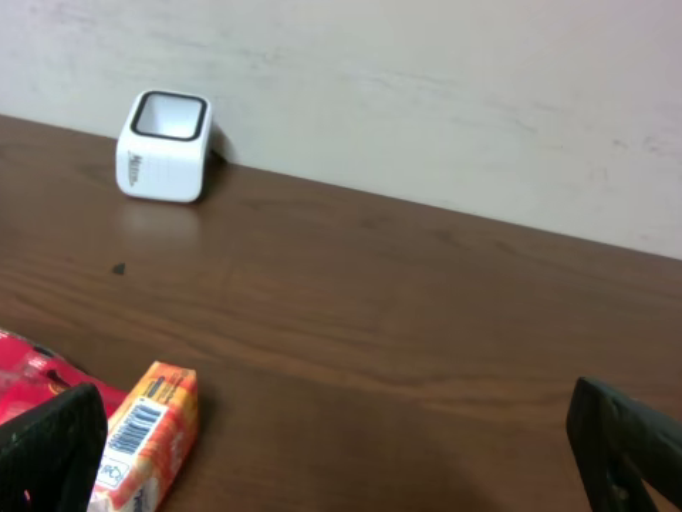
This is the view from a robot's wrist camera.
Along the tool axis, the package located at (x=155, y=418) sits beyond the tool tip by 9.0 centimetres.
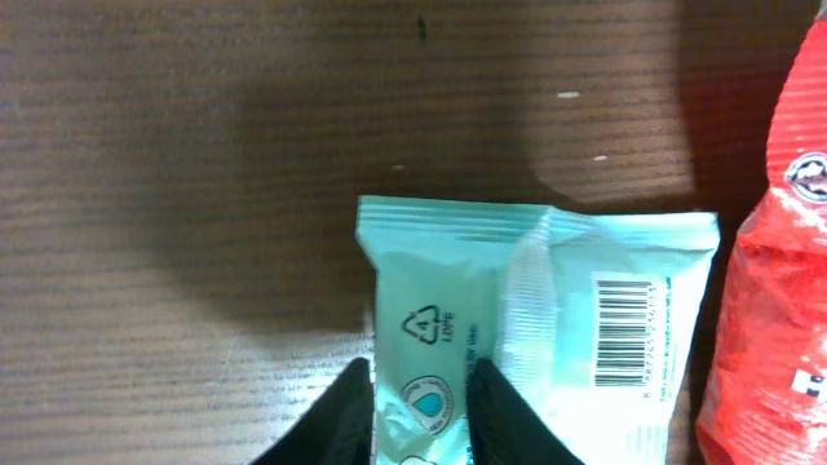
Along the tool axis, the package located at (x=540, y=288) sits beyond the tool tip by 1.2 centimetres.
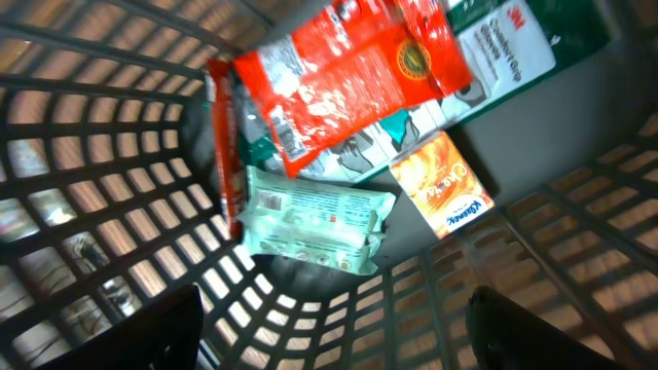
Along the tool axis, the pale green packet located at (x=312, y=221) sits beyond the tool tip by 17.5 centimetres.
